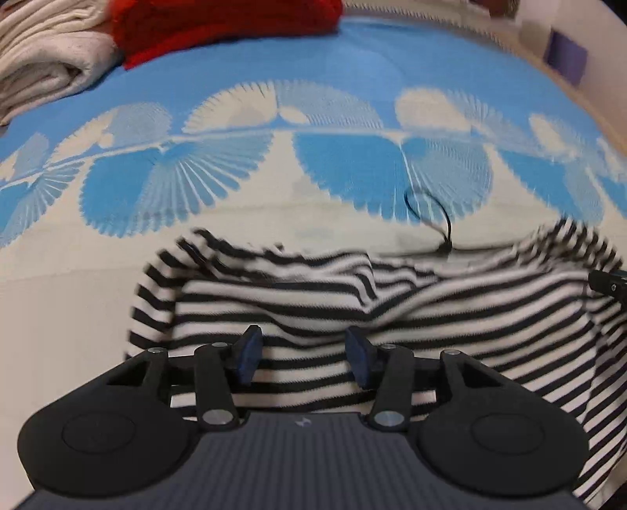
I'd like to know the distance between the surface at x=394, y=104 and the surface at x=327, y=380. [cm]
Around 40.2 cm
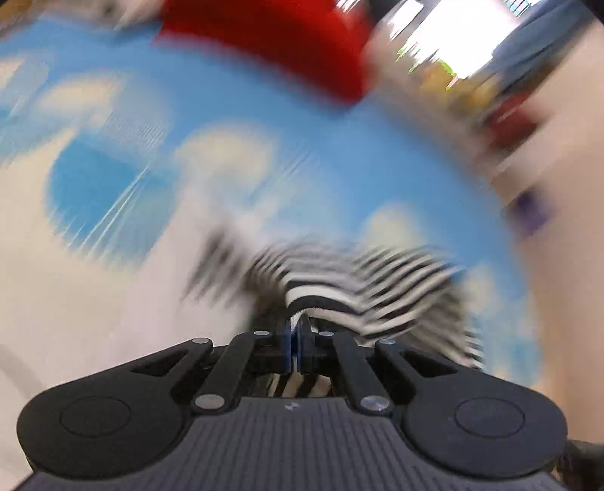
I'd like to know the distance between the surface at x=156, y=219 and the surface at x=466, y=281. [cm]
Around 57.4 cm
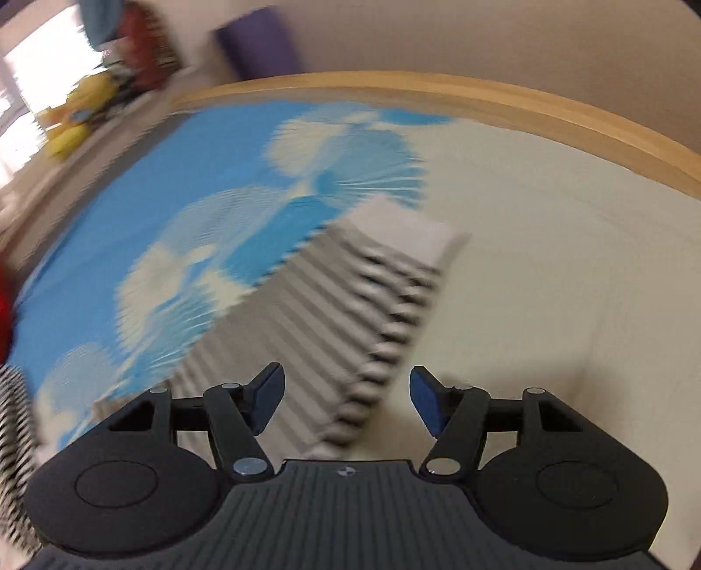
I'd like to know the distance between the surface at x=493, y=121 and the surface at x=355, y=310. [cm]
Around 29.9 cm
